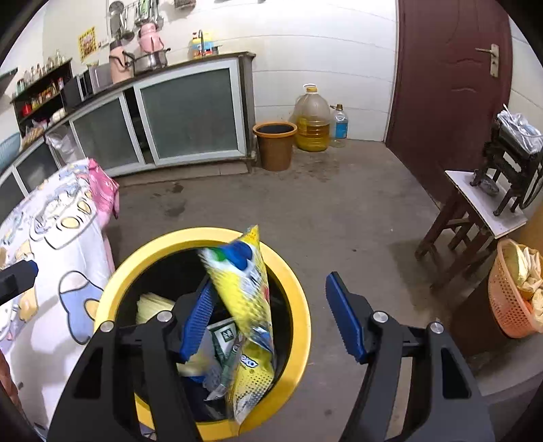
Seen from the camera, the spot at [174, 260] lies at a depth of 27.7 cm.
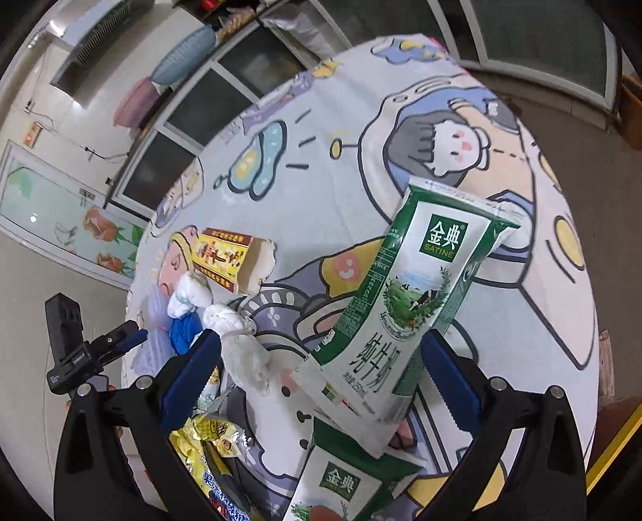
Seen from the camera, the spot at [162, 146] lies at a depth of 101.4 cm.
